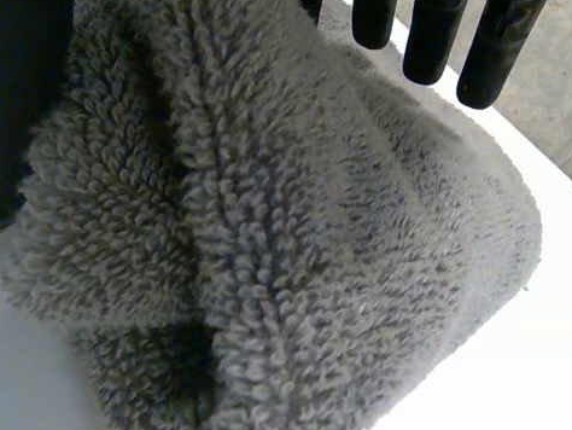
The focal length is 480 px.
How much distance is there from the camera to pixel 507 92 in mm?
652

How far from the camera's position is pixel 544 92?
24.47 inches

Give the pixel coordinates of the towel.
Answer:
(290,277)

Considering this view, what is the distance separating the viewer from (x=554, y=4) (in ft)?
1.984

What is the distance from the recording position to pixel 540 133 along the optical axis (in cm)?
63.0

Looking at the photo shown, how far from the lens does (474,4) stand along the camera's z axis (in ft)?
2.193
